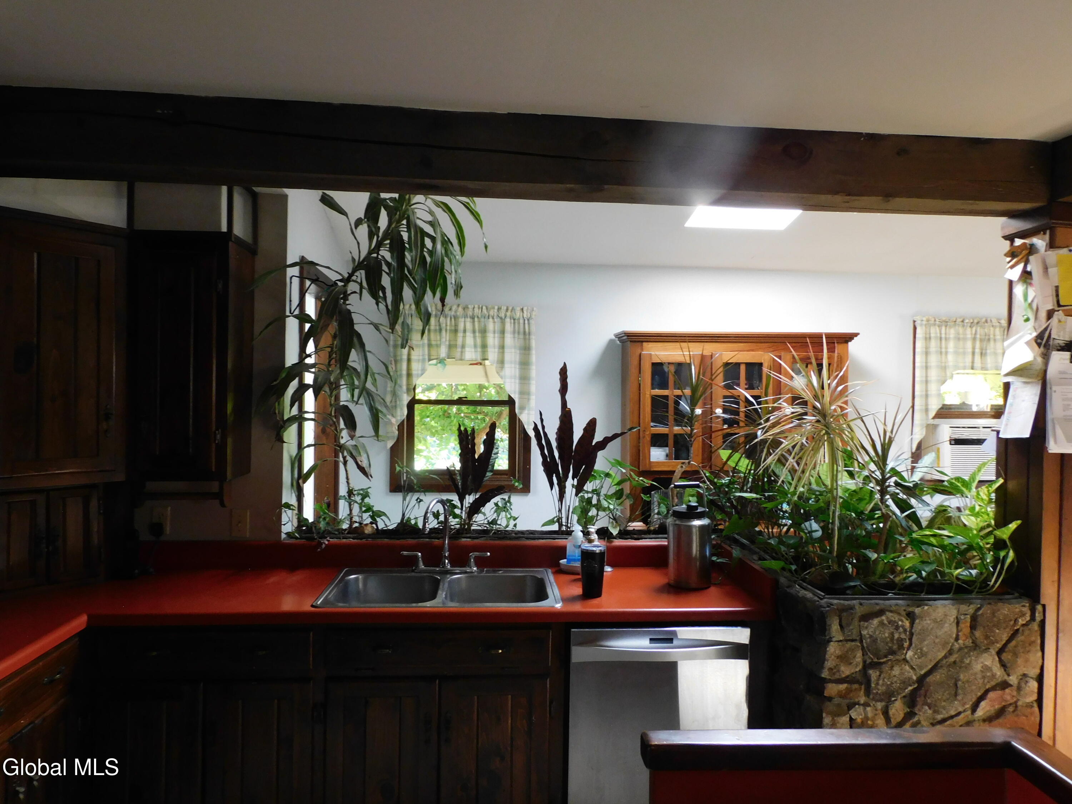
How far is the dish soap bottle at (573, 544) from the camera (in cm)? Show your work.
Edges: (577, 524), (571, 564)
Actual size ≈ 16.4 cm
Size in pixels = √((577 - 571)² + (564 - 524)²) = 40 px
Focal length ≈ 740 px
Distance = focal length × actual size / size in pixels = 740 × 16.4 / 40 = 303.4 cm
